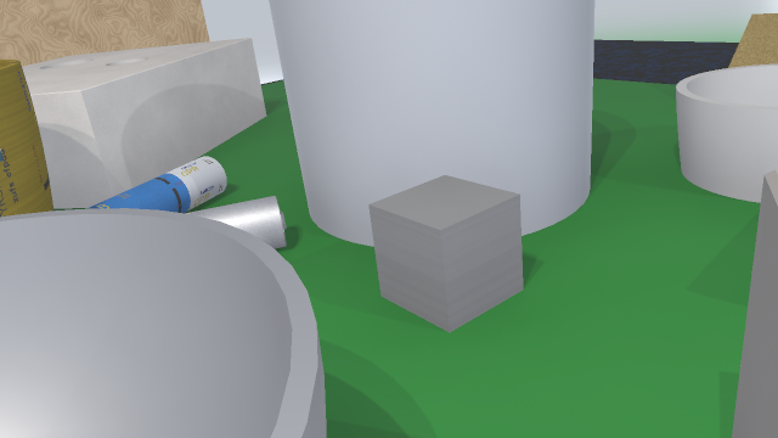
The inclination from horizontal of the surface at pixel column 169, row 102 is 90 degrees.
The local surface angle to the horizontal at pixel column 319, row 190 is 89 degrees.
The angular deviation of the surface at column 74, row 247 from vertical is 5 degrees.
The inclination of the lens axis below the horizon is 22 degrees.
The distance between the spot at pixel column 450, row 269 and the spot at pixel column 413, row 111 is 2.5 inches.
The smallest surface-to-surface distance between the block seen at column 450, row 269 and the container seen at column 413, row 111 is 0.4 inches.
